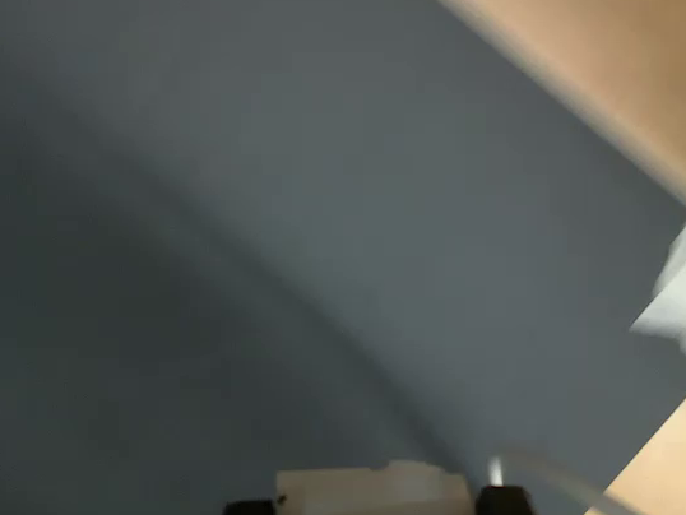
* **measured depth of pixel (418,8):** 269 millimetres.
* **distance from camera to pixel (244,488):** 283 millimetres.
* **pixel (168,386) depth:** 277 millimetres.
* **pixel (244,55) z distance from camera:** 266 millimetres.
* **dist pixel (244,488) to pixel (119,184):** 118 millimetres.
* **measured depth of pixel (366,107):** 272 millimetres.
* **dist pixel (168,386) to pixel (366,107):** 121 millimetres.
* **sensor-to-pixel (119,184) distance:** 267 millimetres.
